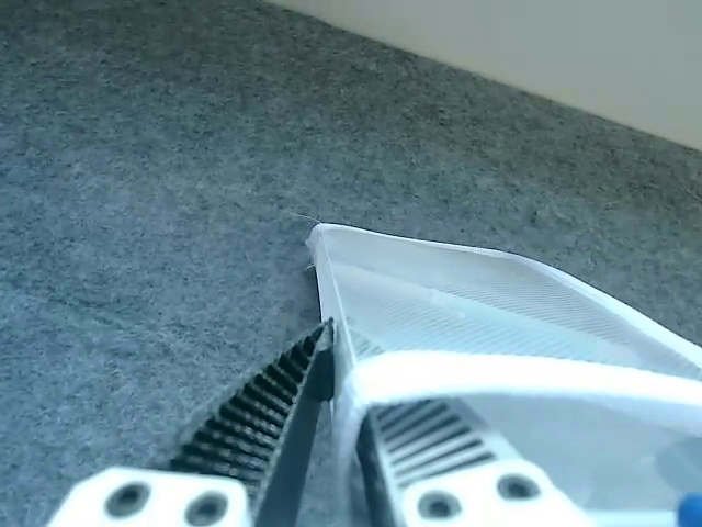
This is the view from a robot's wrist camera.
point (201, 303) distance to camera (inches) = 11.5
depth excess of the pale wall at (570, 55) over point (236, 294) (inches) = 5.7
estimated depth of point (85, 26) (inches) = 16.2
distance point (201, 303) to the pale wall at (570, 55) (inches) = 15.1
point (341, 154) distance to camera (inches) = 15.3
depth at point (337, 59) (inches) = 18.1
